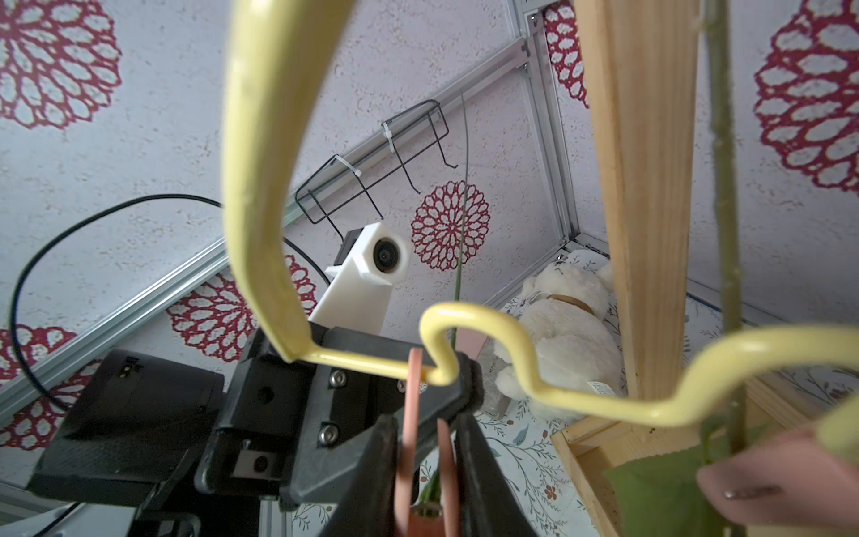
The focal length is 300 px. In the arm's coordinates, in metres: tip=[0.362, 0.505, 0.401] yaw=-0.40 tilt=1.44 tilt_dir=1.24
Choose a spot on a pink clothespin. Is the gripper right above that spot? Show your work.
Pink clothespin: pixel (411, 394)
Spot straight below the gripper: (428, 434)
Gap right in the image ≈ 0.002 m
Gap up in the image ≈ 0.002 m
Image right, in the arm's axes = (cos(yaw), sin(yaw)) = (cos(-0.40), sin(-0.40)) = (0.921, -0.389)
Image up, in the arm's axes = (-sin(yaw), cos(yaw)) = (0.389, 0.921)
Move = gap right · image right + gap up · image up = 0.002 · (0.921, -0.389) + 0.002 · (0.389, 0.921) = (0.003, 0.001) m
New position = tip + move = (0.362, 0.505) + (0.003, 0.001) = (0.365, 0.506) m
Distance to move = √(0.003² + 0.001²) = 0.003 m
Lined up (within 0.02 m)? 0.003 < 0.02, so yes
